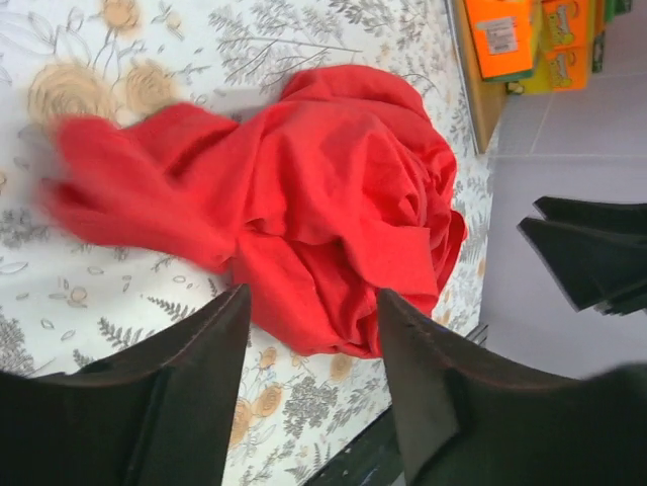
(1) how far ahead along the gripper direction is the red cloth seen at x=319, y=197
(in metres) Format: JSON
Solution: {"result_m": 0.097}
